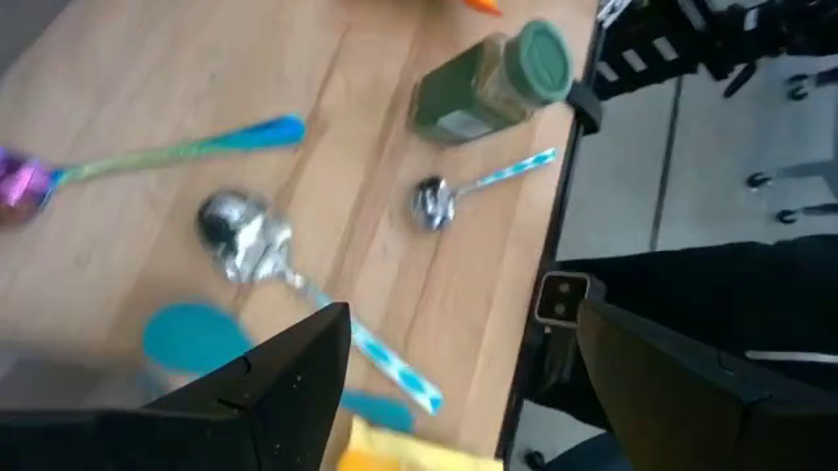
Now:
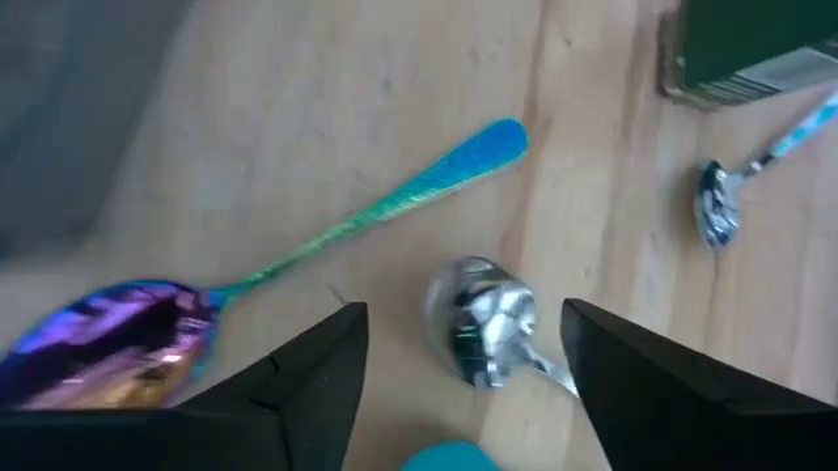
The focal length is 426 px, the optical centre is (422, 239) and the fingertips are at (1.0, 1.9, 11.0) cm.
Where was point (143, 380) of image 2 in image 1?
out of view
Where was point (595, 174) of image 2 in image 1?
[353, 166]
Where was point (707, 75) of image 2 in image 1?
[429, 121]
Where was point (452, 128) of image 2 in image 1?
[254, 113]
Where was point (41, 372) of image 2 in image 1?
out of view
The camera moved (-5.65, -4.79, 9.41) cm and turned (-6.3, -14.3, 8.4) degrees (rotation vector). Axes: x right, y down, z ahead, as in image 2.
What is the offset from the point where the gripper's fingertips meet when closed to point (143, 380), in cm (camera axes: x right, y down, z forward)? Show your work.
Match in image 1: out of view, so can't triangulate
Depth ≈ 10.8 cm
Right of the camera = (x − centre x) × depth / focal length = (143 − 422) × 10.8 / 426 = -7.1 cm
Down from the camera = (y − centre y) × depth / focal length = (380 − 239) × 10.8 / 426 = 3.6 cm
Offset = (right, down, depth) − fingertips = (-7.1, 3.6, 10.8) − (1.0, 1.9, 11.0) = (-8.1, 1.7, -0.2) cm
Between the fingers? no
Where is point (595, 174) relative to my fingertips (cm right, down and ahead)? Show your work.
Match in image 1: (353, 166)
Lens distortion: small
Corrected for the turn = (353, 166) rotated by (6.3, 14.3, -8.4) degrees = (446, 121)
Disparity in x = 446 − 595 = -149 px
Pixels from centre = 446 − 422 = 24 px
Depth = (focal length × move right − pixels from centre × move ahead) / disparity = (426 × (-5.65) − 24 × 9.41) / (-149) = (-2406.9 − 225.84) / (-149) = -2632.74 / (-149) = 17.7 cm
Right of the camera = (x − centre x) × depth / focal length = (595 − 422) × 17.7 / 426 = 7.2 cm
Down from the camera = (y − centre y) × depth / focal length = (174 − 239) × 17.7 / 426 = -2.7 cm
Offset = (right, down, depth) − fingertips = (7.2, -2.7, 17.7) − (1.0, 1.9, 11.0) = (6.2, -4.6, 6.7) cm
Between the fingers? no
